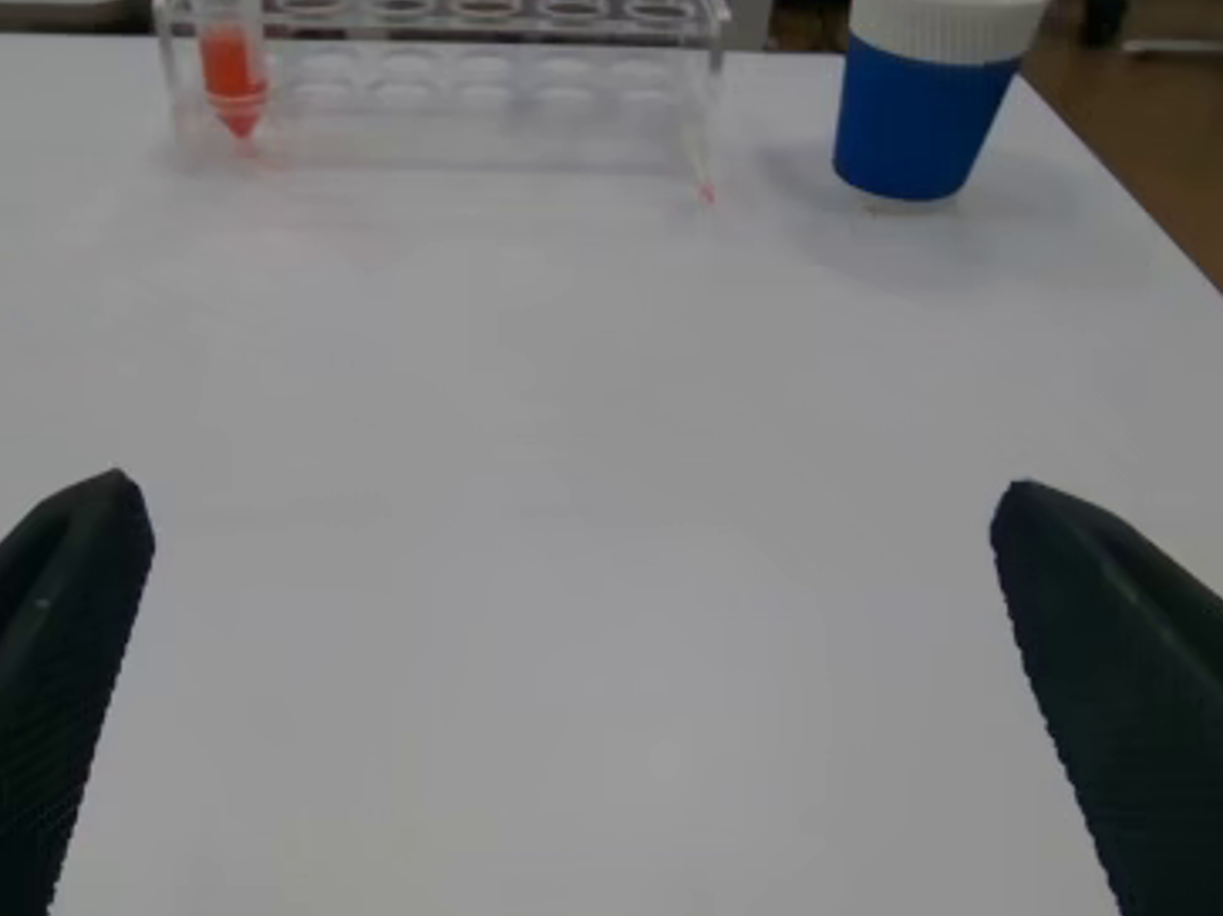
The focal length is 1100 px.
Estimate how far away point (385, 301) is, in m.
0.422
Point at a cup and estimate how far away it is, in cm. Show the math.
Pixel: (951, 5)
Edges: (847, 64), (1005, 84)
Apparent size = sqrt((1005 - 847)^2 + (84 - 64)^2) = 159 px
Actual size: about 6.2 cm
Distance = focal length * actual size / apparent size = 1100 * 6.2 / 159 = 42.9 cm
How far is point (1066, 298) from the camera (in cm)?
43.2
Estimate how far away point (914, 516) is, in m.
0.338
